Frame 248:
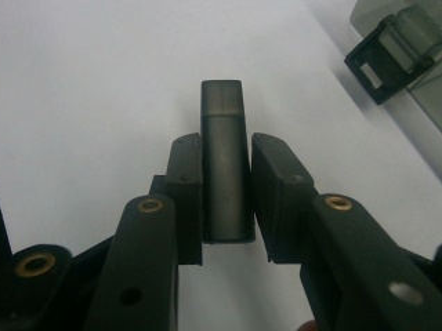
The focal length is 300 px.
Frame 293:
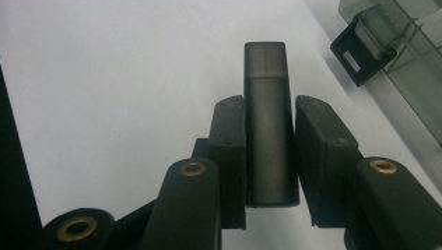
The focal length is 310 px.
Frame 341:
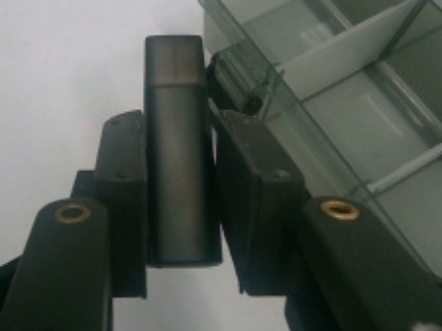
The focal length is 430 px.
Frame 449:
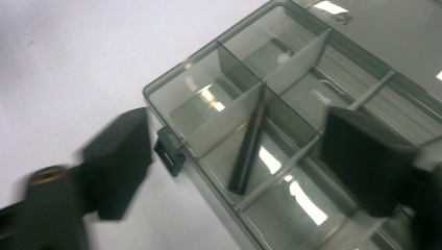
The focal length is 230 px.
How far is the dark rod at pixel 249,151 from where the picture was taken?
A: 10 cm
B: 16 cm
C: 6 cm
B: 16 cm
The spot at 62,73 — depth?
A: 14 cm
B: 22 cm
B: 22 cm
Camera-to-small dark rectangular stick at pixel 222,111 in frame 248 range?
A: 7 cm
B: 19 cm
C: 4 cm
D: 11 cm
D: 11 cm
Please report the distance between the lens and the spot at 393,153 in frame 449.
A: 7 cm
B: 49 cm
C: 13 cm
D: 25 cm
A: 7 cm
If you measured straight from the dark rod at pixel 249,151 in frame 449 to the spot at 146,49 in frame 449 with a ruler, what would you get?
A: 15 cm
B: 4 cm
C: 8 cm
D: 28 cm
A: 15 cm
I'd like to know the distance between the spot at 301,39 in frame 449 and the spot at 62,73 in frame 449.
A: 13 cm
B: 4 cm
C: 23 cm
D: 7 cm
C: 23 cm
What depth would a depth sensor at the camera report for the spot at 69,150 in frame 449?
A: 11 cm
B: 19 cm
B: 19 cm
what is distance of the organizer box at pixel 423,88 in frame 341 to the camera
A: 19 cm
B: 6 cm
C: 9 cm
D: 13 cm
A: 19 cm
